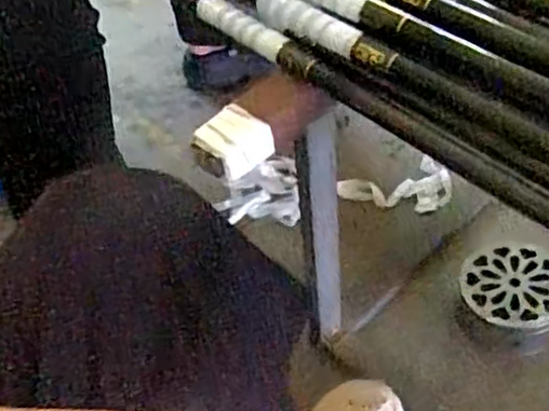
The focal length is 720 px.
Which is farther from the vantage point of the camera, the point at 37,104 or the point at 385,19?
the point at 37,104

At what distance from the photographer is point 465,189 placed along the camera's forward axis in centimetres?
104.5

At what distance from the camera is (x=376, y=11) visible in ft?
1.452

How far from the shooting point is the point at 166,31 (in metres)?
1.424

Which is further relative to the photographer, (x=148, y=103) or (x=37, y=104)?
(x=148, y=103)

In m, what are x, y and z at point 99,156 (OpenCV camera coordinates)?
(-0.213, -0.059, 0.895)

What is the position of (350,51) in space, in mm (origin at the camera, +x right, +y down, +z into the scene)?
(47, -96, 442)

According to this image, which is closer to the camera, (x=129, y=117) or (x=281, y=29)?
(x=281, y=29)

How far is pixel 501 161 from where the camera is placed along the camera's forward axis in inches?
15.60

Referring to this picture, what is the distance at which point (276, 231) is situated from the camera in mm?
1051

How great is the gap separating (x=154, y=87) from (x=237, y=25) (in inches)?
33.07

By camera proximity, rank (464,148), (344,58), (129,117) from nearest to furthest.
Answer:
(464,148) → (344,58) → (129,117)

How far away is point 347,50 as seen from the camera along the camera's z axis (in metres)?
0.447

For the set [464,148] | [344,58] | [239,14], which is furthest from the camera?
[239,14]

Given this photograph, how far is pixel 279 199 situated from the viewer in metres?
1.076

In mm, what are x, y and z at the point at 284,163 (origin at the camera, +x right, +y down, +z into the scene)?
(16, -65, 1109)

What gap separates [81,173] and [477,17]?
1.934ft

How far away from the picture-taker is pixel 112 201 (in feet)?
2.910

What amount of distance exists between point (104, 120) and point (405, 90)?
0.522 m

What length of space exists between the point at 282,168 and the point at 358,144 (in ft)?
0.403

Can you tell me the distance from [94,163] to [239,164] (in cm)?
49.7

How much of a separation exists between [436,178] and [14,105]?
1.929 ft

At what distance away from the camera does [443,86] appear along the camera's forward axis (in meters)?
0.415
